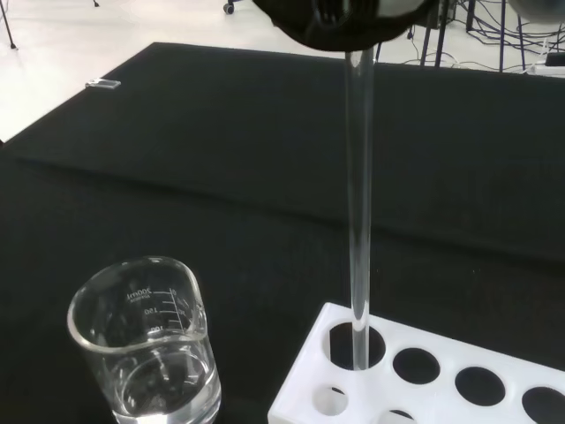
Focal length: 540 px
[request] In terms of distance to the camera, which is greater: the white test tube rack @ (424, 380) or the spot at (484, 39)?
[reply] The spot at (484, 39).
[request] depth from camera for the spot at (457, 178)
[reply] Roughly 51 centimetres.
